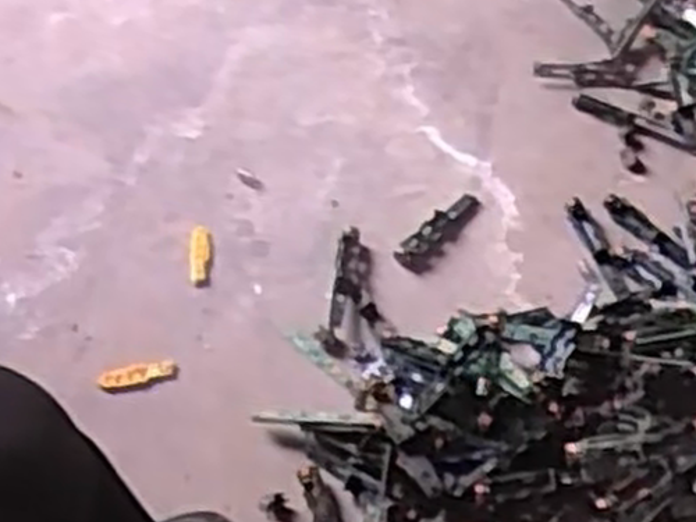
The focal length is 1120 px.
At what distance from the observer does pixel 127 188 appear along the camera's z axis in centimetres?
103.8

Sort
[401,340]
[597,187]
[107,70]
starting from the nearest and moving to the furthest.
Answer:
[401,340] → [597,187] → [107,70]

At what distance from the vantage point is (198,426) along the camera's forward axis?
0.885 meters

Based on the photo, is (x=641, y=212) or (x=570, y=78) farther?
(x=570, y=78)

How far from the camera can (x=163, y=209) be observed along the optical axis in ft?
3.390

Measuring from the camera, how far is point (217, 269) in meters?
0.985

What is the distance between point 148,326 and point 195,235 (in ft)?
0.321

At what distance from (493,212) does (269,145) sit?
0.727ft

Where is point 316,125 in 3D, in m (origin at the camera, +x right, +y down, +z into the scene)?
(-0.029, -0.129, 1.069)

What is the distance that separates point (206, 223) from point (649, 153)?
42.0cm

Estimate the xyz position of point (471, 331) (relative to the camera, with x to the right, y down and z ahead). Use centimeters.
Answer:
(9.9, 5.7, 89.5)

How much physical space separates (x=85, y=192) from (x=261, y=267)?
176mm

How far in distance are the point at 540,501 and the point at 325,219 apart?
32.5 centimetres

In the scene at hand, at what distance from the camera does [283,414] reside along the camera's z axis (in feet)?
2.890

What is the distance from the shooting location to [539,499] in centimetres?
82.7

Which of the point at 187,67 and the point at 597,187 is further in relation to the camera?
the point at 187,67

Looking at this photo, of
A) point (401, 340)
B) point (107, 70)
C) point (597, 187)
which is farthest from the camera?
point (107, 70)

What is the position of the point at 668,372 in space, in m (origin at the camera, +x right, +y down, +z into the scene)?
(0.255, 0.089, 0.873)

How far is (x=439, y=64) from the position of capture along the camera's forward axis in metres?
1.135

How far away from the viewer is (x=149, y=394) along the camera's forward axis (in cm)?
90.2

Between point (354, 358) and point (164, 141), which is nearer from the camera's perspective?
point (354, 358)

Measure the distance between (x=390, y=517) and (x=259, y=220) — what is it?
1.033 ft

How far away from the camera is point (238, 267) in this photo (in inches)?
38.90
